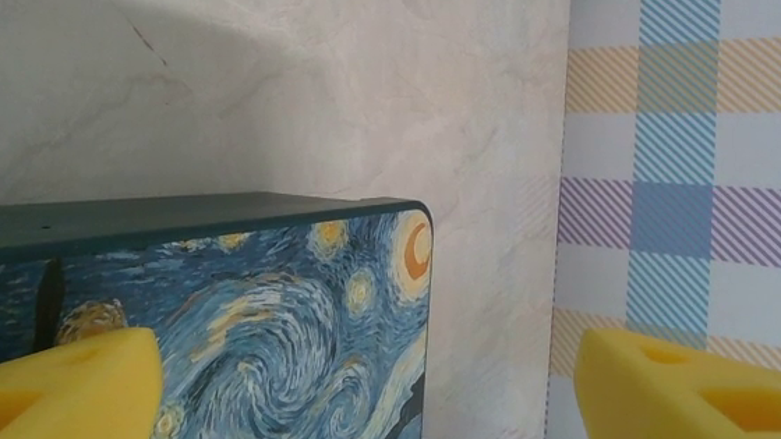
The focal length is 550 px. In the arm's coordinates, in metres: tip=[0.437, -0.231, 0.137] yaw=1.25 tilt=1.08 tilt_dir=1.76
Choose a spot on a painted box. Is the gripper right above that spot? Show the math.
Painted box: pixel (289, 318)
Going straight down, the gripper lands at: (201, 320)
Error right in the picture ≈ 0.028 m
Error up in the picture ≈ -0.008 m
Picture right, in the arm's axes = (cos(yaw), sin(yaw)) = (cos(1.25), sin(1.25)) = (0.315, 0.949)
Picture up, in the arm's axes = (-sin(yaw), cos(yaw)) = (-0.949, 0.315)
Move = error right × picture right + error up × picture up = 0.028 × (0.315, 0.949) + (-0.008) × (-0.949, 0.315) = (0.016, 0.024) m
New position = tip + move = (0.437, -0.231) + (0.016, 0.024) = (0.453, -0.207) m
Distance to move = √(0.016² + 0.024²) = 0.029 m
Lined up (within 0.02 m)? 0.029 ≥ 0.02, so no
